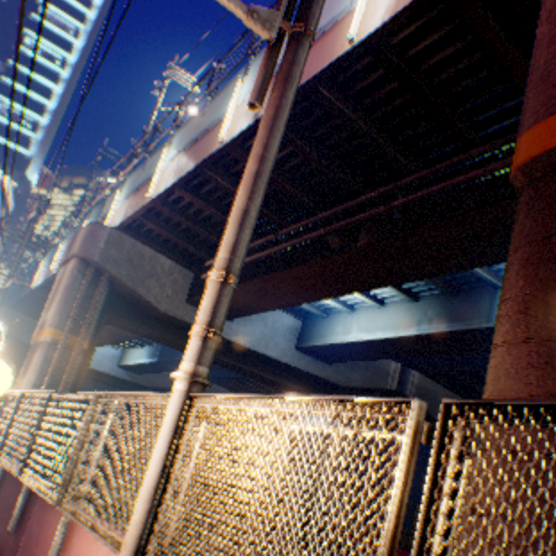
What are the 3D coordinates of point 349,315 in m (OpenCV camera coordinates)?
(2.93, 1.61, 22.81)

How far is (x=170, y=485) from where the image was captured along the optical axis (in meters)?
3.75

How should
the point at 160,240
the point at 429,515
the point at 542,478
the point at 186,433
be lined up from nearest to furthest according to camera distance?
the point at 429,515, the point at 542,478, the point at 186,433, the point at 160,240

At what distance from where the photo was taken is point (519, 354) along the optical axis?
391cm

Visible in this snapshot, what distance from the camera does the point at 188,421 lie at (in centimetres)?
392

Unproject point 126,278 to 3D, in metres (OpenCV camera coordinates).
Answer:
(-5.58, 0.13, 21.78)

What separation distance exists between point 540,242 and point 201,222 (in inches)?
642

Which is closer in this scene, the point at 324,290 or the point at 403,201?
the point at 403,201

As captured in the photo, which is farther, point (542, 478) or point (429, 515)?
point (542, 478)

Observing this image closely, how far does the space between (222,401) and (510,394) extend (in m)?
1.98

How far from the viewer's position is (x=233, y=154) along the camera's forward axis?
585 inches

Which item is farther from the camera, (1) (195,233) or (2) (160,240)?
(2) (160,240)

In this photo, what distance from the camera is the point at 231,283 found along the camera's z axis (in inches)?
168

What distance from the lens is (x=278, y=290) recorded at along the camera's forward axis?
18802 mm

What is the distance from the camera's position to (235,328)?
23814mm

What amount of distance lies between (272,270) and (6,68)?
2136 inches

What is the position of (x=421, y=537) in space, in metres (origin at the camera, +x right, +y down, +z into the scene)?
(0.50, 0.91, 1.88)

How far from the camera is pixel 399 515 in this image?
2.03m

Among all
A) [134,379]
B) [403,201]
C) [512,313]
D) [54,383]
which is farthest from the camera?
[134,379]

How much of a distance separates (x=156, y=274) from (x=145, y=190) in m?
3.65

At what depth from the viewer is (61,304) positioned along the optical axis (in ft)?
69.1

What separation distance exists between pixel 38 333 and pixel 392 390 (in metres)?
16.7

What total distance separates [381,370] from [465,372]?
4.26 meters
